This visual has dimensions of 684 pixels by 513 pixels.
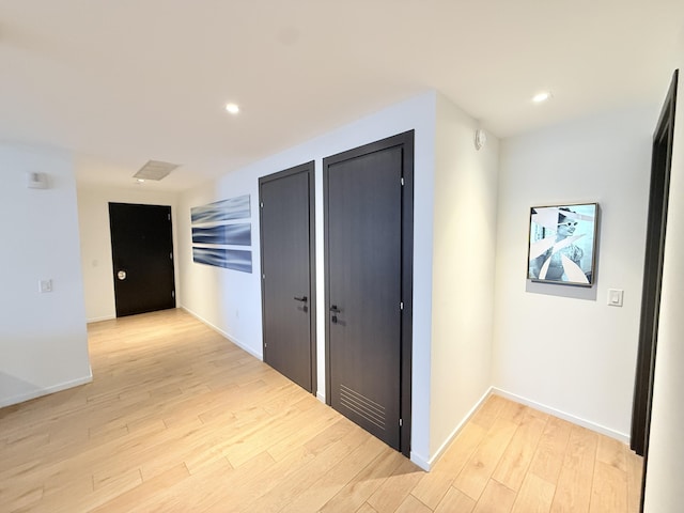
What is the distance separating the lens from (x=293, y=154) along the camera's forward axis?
106 inches

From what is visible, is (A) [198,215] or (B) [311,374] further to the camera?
(A) [198,215]

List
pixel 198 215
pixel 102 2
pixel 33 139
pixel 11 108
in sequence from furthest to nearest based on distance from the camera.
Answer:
pixel 198 215, pixel 33 139, pixel 11 108, pixel 102 2

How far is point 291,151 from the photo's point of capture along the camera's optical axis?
272 centimetres

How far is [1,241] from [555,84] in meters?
4.43

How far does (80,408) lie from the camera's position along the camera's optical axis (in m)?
2.49

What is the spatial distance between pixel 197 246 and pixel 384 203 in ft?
13.3

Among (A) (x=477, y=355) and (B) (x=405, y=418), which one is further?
(A) (x=477, y=355)

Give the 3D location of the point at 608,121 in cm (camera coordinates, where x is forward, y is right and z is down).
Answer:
(197, 186, -95)

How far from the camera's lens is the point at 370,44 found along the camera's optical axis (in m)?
1.27

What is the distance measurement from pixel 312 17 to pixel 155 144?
2222 millimetres

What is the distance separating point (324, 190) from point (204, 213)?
116 inches

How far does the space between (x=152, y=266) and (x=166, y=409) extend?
12.5ft

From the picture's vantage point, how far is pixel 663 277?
4.31 ft

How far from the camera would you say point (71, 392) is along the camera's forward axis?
276 centimetres

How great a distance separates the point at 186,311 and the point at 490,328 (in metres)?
5.33

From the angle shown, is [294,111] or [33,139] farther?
[33,139]

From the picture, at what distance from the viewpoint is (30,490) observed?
65.9 inches

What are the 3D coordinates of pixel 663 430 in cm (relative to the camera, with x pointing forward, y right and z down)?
(106, 121, 65)

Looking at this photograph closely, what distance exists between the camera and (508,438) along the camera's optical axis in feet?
6.79

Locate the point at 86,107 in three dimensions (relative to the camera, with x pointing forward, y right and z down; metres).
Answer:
(1.86, -1.69, -0.99)

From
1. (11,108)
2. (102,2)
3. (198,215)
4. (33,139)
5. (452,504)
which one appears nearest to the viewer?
(102,2)

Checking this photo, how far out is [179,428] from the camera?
2.22 m
